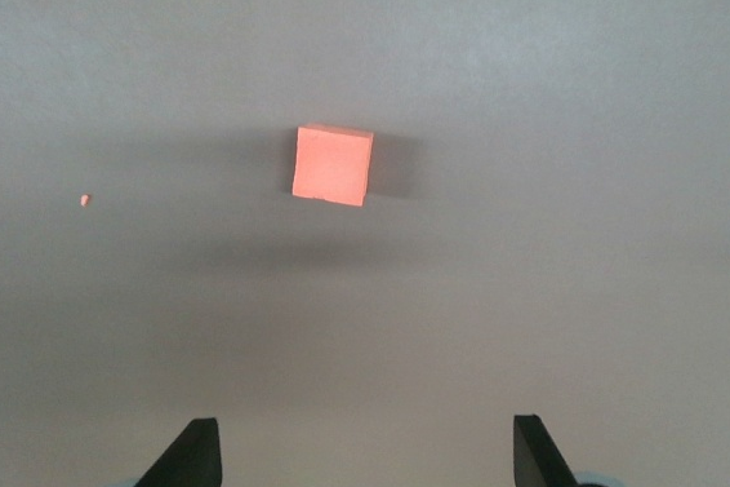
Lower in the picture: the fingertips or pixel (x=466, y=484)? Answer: Pixel (x=466, y=484).
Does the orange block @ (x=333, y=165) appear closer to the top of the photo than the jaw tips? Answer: Yes.
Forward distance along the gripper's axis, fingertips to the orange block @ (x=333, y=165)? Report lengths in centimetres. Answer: Roughly 27.3 centimetres.
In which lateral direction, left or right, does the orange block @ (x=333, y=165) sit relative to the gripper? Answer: Left.
